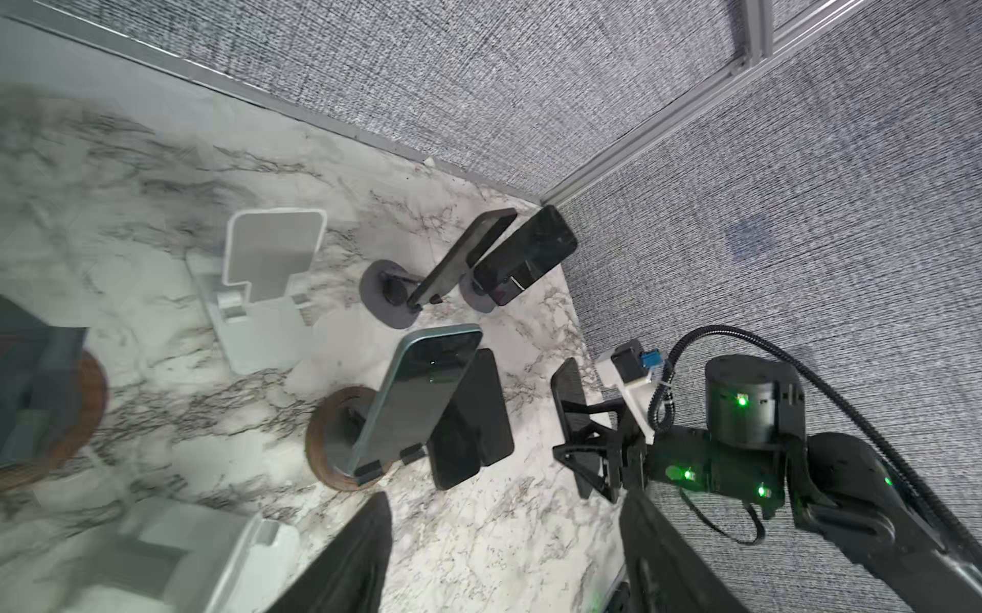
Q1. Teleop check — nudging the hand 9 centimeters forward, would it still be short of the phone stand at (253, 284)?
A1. yes

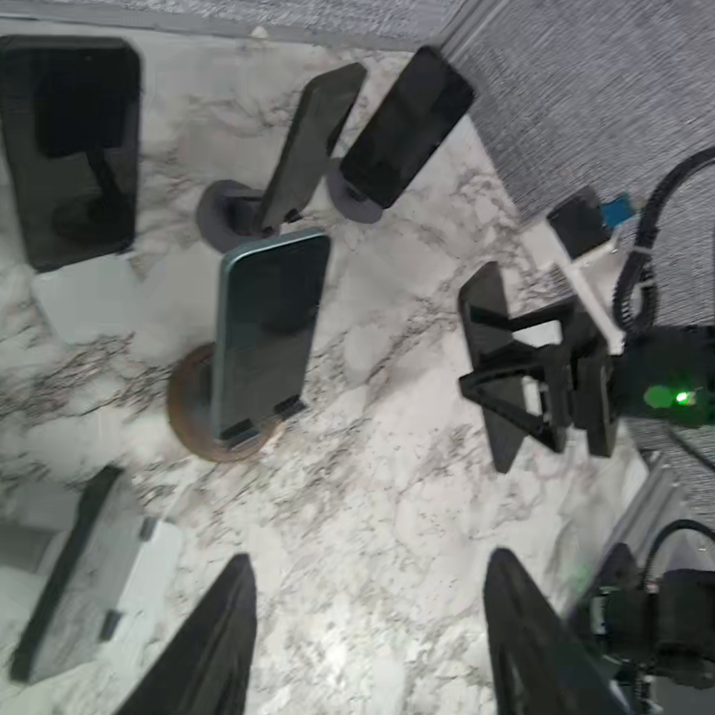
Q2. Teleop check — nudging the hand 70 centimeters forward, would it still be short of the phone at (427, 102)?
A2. no

